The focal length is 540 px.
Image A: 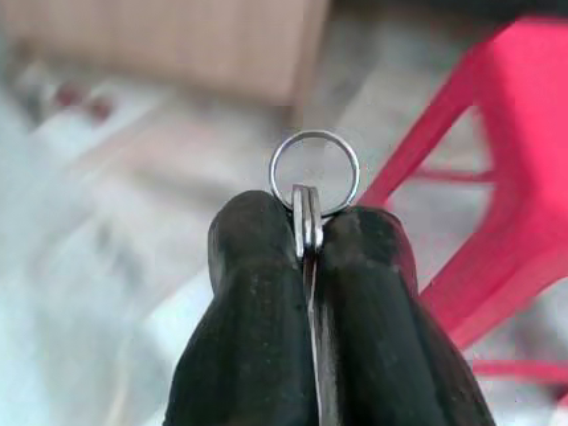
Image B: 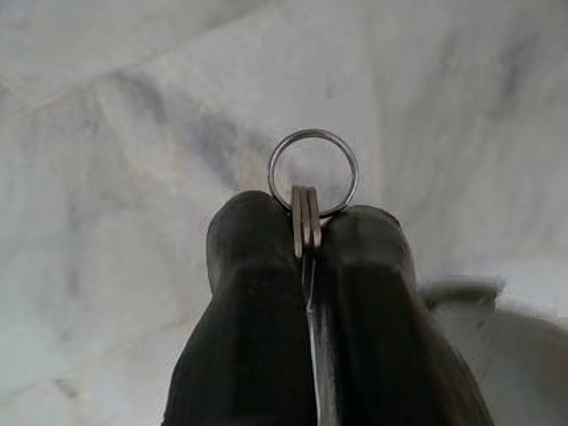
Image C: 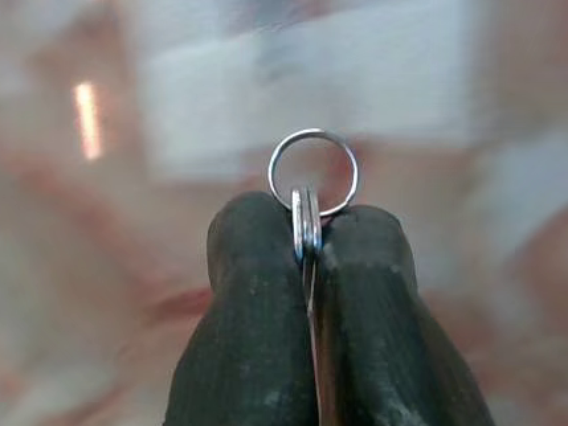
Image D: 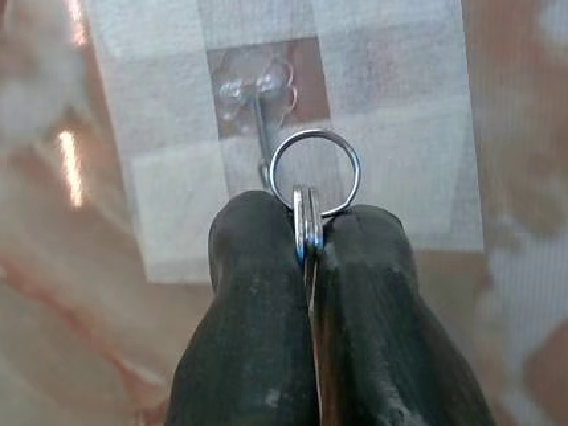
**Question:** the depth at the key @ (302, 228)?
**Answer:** 10 centimeters.

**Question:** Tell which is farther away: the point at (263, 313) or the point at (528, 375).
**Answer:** The point at (528, 375).

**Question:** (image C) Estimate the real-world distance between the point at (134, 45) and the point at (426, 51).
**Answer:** 9 centimeters.

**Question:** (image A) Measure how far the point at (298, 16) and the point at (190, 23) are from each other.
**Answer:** 18 centimeters.

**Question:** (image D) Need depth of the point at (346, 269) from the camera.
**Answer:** 8 centimeters.

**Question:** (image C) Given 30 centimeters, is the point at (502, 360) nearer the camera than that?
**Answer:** Yep.

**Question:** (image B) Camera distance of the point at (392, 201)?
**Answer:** 66 centimeters.

